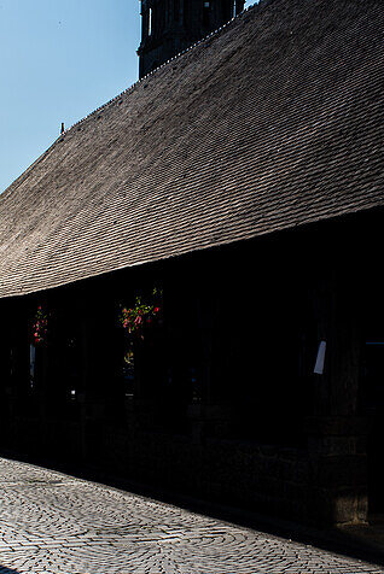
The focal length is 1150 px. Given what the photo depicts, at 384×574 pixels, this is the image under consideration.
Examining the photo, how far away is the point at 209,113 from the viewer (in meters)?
19.2

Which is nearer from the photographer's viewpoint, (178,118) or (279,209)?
(279,209)

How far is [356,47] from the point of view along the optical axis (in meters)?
15.4

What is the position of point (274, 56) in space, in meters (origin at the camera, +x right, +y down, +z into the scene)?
(1.37, -3.82, 18.90)

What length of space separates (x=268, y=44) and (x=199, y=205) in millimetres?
6277

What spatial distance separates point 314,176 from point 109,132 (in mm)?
15731

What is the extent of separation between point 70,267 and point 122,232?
1.23 m

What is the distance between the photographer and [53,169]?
98.7 feet

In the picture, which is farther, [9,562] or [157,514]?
[157,514]

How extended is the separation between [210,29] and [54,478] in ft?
163

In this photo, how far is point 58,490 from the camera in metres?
14.4

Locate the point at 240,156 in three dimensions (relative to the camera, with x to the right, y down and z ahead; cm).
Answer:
(66, -178, 1551)

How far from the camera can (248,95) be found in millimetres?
18094

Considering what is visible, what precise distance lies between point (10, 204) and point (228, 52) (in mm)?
11383

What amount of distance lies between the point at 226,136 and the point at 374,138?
5.45 meters

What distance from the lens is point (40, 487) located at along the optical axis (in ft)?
48.2

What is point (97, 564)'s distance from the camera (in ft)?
28.7

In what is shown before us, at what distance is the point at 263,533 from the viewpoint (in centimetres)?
1073

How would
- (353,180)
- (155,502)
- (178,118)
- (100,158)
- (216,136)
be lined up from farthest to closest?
(100,158), (178,118), (216,136), (155,502), (353,180)

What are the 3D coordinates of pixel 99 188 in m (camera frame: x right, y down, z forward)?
(-1.77, -1.90, 22.19)

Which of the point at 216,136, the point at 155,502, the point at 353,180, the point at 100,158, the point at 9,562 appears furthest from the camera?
the point at 100,158

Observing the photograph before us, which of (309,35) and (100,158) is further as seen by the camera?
(100,158)

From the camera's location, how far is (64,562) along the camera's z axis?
8.89 m
